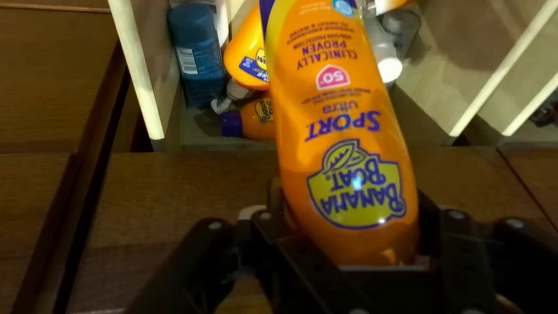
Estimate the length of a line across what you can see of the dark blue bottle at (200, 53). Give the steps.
Actual span ≈ 4.8 cm
Edge pixels: (177, 58), (220, 50)
Span in pixels = √((220 − 177)² + (58 − 50)²) = 44 px
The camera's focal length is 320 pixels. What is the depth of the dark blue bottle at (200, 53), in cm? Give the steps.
Depth = focal length × actual span ÷ span in pixels = 320 × 4.8 ÷ 44 = 34.9 cm
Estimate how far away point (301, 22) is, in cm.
15.8
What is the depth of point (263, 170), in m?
0.257
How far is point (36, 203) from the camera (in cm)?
21.4
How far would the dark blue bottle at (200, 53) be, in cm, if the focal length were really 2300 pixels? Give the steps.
Depth = focal length × actual span ÷ span in pixels = 2300 × 4.8 ÷ 44 = 250.9 cm
